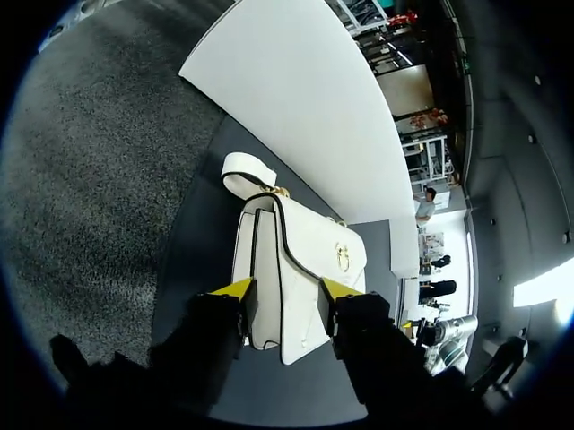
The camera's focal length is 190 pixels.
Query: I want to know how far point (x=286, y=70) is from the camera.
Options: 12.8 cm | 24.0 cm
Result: 12.8 cm
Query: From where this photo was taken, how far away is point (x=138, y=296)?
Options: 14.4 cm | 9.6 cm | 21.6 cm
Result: 9.6 cm
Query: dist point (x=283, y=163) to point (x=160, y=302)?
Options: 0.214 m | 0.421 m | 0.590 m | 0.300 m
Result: 0.214 m
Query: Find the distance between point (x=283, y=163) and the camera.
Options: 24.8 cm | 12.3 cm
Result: 24.8 cm
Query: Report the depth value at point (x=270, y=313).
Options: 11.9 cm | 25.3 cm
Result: 11.9 cm
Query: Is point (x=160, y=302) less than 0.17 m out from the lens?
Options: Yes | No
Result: Yes
